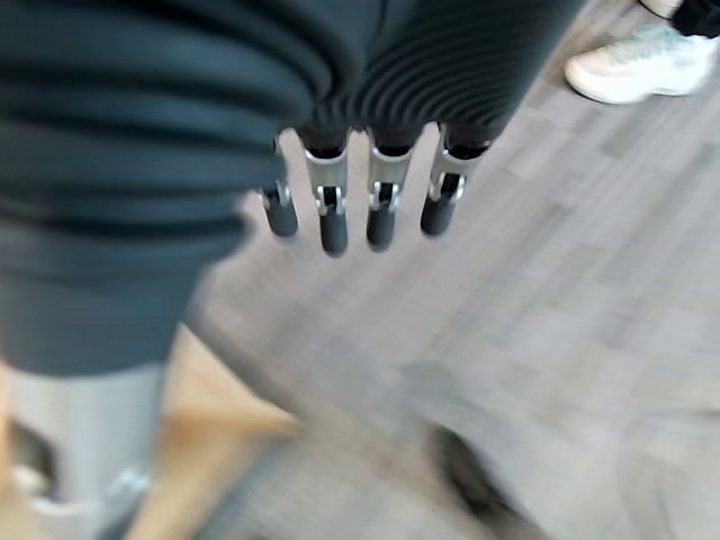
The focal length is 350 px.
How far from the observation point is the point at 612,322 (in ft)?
2.092

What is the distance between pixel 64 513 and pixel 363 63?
0.094m

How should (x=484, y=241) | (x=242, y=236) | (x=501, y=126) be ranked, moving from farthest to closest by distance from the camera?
(x=484, y=241) → (x=501, y=126) → (x=242, y=236)

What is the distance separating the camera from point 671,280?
25.76 inches

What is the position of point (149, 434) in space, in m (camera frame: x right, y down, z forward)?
(-0.037, 0.028, 0.067)

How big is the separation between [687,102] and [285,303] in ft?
3.364

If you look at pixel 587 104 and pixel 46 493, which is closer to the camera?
pixel 46 493

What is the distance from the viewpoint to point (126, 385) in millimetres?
60

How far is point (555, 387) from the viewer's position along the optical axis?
61.0 centimetres

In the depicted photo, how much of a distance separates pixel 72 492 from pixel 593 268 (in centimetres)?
79.8

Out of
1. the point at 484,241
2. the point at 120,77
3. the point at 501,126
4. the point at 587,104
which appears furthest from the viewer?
the point at 587,104

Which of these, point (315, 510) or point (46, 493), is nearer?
point (46, 493)

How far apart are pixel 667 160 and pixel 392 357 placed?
71.6cm

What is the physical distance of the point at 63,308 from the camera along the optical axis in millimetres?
54

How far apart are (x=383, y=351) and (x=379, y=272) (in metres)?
0.155

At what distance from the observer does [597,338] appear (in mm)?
630

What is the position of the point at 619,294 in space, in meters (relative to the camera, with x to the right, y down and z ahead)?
(0.504, 0.013, 0.650)

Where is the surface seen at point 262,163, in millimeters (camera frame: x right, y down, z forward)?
(-15, -23, 65)

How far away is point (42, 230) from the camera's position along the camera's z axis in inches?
1.97

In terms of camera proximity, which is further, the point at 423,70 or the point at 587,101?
the point at 587,101

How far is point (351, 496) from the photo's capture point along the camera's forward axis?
57.7 cm

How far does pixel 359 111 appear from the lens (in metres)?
0.081

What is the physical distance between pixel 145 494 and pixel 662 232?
0.910 meters
